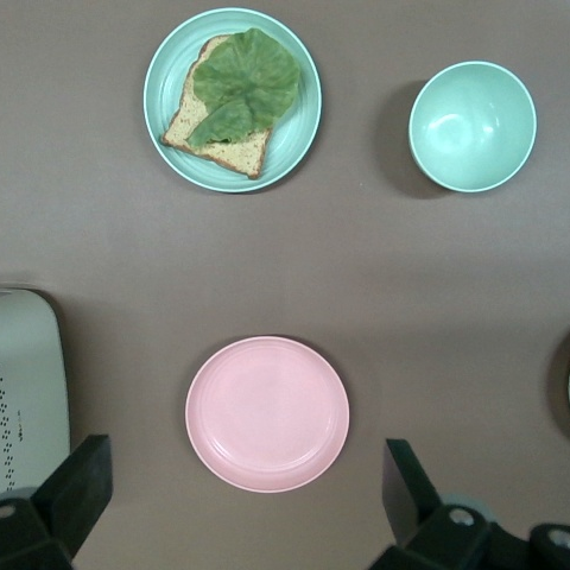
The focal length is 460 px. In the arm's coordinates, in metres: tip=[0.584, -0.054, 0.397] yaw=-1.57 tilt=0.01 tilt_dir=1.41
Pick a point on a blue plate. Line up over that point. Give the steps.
Blue plate: pixel (295, 131)
Where the gripper would land: (271, 312)
Offset right in the image ≈ 0.030 m
Offset up in the image ≈ 0.211 m
Image right, in the arm's axes = (cos(yaw), sin(yaw)) = (cos(-1.57), sin(-1.57)) = (0.001, -1.000)
Image up, in the arm's axes = (-sin(yaw), cos(yaw)) = (1.000, 0.001)
Move = offset right × image right + offset up × image up = 0.030 × (0.001, -1.000) + 0.211 × (1.000, 0.001) = (0.211, -0.030) m
New position = tip + move = (0.584, -0.054) + (0.211, -0.030) = (0.795, -0.084) m
Length of the move = √(0.211² + (-0.030)²) = 0.213 m
Already lined up (within 0.02 m)? 0.213 ≥ 0.02, so no
